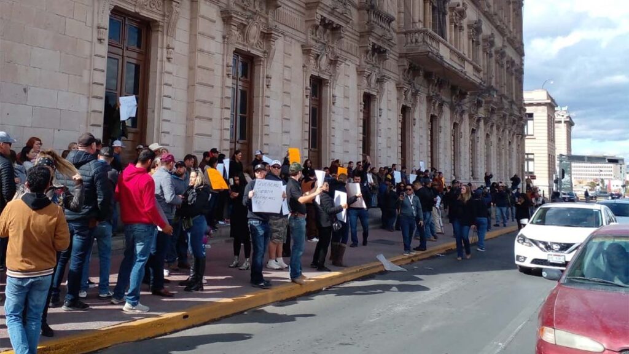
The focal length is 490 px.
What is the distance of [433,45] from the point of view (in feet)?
85.6

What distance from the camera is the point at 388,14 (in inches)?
912

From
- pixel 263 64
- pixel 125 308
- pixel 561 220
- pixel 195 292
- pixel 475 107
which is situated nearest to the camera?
pixel 125 308

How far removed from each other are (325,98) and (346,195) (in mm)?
10541

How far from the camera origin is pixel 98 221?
627 cm

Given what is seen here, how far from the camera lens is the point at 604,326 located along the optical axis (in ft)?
12.5

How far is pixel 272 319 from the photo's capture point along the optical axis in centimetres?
679

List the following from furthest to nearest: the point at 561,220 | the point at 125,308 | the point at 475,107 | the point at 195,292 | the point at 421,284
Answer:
1. the point at 475,107
2. the point at 561,220
3. the point at 421,284
4. the point at 195,292
5. the point at 125,308

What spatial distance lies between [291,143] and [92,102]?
25.7 feet

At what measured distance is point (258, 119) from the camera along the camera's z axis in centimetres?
1605

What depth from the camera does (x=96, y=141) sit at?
24.4 ft

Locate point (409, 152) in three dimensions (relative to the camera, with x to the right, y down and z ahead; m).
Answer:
(5.18, -1.36, 26.67)

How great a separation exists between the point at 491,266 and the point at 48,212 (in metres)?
10.3

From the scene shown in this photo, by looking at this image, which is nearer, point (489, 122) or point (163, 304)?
point (163, 304)

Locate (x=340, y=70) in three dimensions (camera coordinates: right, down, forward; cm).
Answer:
(108, -439, 2027)

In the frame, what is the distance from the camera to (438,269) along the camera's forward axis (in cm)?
1137

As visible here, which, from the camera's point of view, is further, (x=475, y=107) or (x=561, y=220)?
(x=475, y=107)

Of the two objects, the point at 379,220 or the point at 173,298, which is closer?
the point at 173,298

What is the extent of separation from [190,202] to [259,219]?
4.10 ft

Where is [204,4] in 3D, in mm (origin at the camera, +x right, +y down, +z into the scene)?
(-3080, -4840, 13734)

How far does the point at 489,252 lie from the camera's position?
14.6 metres

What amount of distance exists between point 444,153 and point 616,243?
87.2 feet

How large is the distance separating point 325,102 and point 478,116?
22.1 m
